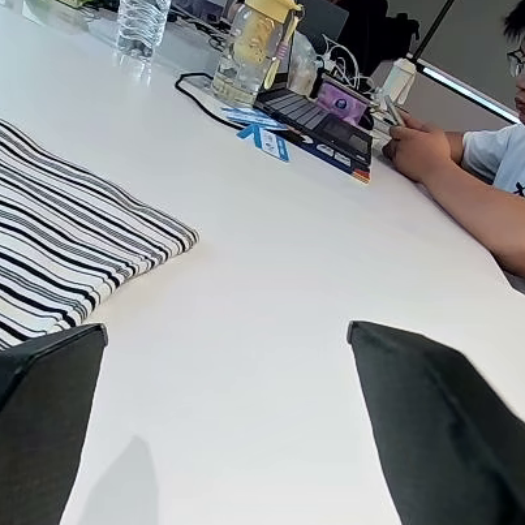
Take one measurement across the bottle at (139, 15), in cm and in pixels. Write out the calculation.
Real span ≈ 6.6 cm
Opposite edges: (119, 11), (166, 20)
Span in pixels = √((166 − 119)² + (20 − 11)²) = 48 px
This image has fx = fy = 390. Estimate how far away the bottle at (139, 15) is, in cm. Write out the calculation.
Distance = focal length × real span / span in pixels = 390 × 6.6 / 48 = 53.6 cm
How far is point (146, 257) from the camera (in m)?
0.245
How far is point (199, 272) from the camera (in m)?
0.260
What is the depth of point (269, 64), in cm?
60.1
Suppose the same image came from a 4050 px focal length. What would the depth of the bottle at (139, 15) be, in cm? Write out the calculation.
Distance = focal length × real span / span in pixels = 4050 × 6.6 / 48 = 556.9 cm
